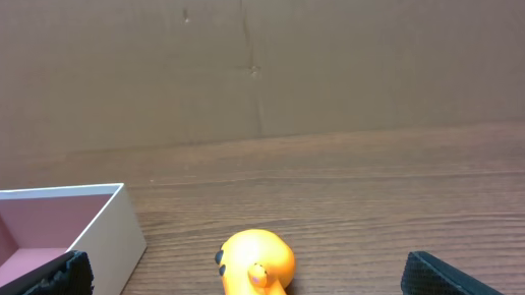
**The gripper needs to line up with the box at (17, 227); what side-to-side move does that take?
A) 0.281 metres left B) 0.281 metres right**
A)

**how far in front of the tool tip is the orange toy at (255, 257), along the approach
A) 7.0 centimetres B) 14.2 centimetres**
B)

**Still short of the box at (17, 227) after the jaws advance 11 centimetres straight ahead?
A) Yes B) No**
A)

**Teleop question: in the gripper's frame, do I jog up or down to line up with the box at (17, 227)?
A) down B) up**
A)

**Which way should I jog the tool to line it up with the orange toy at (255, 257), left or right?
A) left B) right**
B)

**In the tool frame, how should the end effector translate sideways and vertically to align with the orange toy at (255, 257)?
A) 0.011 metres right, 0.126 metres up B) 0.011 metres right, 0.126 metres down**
B)

